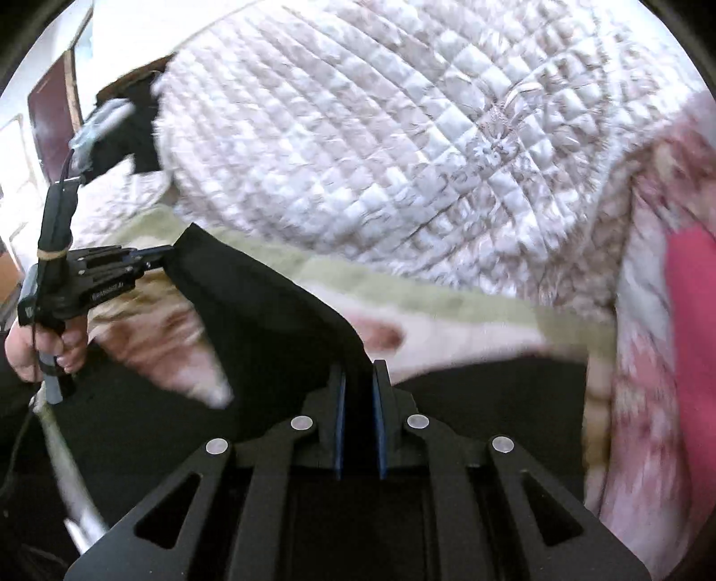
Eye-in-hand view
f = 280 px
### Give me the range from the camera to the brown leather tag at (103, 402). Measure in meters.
Not in the image

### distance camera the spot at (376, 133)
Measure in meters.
0.302

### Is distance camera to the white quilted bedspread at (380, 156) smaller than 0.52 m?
Yes

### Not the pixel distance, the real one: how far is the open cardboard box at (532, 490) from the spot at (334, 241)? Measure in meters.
Open cardboard box not visible

